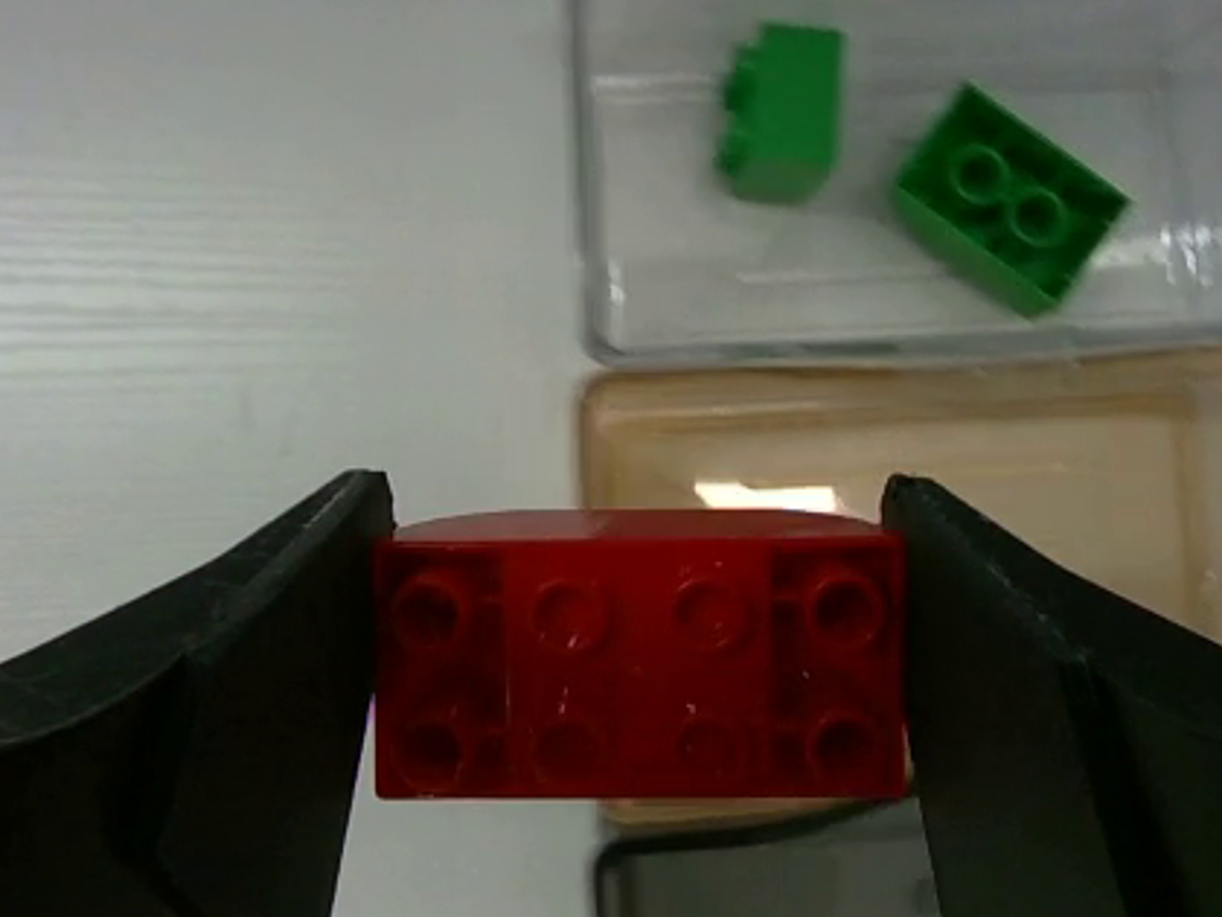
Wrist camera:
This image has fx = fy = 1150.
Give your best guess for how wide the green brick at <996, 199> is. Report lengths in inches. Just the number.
1.8

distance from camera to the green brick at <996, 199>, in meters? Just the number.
0.262

